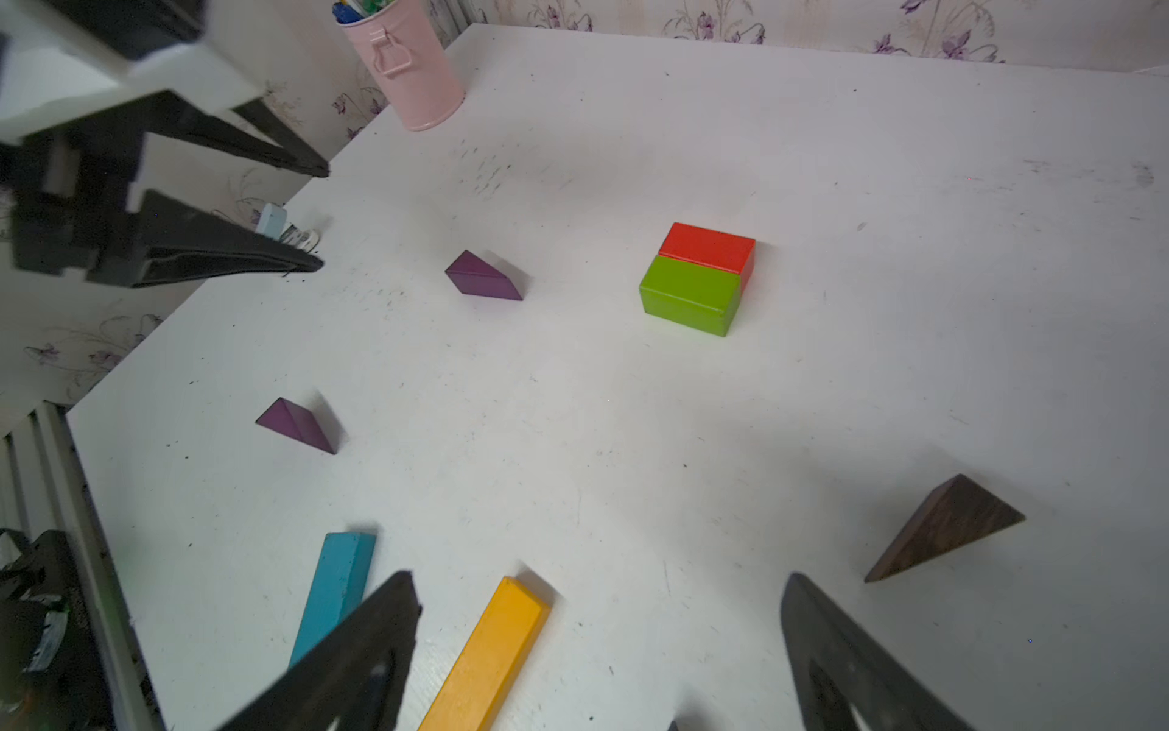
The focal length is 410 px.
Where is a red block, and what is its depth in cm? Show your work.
Position in the image: (704, 247)
Endpoints: (669, 232), (753, 265)
Size in pixels = √((753 − 669)² + (265 − 232)²) = 90 px
Physical size ≈ 6.1 cm
Depth = focal length × physical size / size in pixels = 410 × 6.1 / 90 = 27.8 cm
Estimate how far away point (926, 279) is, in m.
0.260
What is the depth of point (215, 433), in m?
0.372
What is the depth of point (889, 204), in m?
0.292
